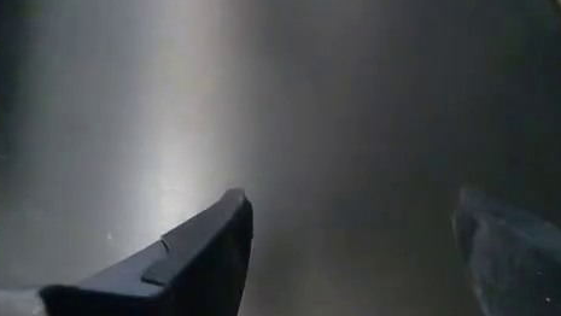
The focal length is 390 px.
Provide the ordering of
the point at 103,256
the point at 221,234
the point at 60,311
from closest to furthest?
the point at 60,311 < the point at 221,234 < the point at 103,256

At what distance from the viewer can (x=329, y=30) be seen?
0.24m

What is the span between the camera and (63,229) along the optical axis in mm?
213

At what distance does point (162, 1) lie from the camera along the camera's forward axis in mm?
236

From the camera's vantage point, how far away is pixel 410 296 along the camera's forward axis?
21.5cm

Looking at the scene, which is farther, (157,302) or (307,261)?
(307,261)

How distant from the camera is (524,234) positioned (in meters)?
0.07

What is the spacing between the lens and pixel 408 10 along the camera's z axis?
24.5cm

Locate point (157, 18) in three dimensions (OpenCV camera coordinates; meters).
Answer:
(-0.072, -0.082, 0.234)

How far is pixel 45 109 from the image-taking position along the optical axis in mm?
222

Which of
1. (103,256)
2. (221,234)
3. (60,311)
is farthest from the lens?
(103,256)

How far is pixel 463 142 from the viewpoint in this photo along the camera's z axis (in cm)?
23.2

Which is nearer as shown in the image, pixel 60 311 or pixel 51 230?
pixel 60 311

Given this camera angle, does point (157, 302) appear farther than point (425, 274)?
No

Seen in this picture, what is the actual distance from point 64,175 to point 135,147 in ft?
0.13

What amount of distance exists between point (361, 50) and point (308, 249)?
124mm

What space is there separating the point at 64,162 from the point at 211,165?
0.08 metres

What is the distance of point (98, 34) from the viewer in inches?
9.08

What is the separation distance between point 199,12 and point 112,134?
0.286 feet

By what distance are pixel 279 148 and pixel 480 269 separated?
148mm

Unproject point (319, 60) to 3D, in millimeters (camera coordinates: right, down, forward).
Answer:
(24, -59, 235)

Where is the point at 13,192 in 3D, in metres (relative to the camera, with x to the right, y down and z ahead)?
(-0.137, 0.018, 0.215)

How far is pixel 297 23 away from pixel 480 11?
12.7 centimetres
